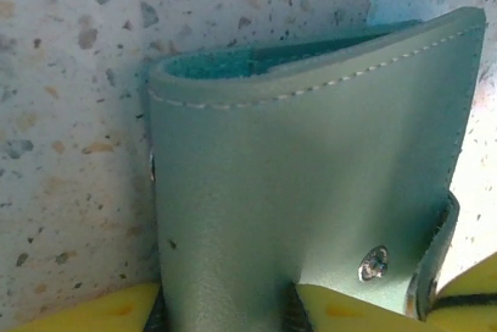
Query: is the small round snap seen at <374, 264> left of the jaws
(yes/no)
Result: No.
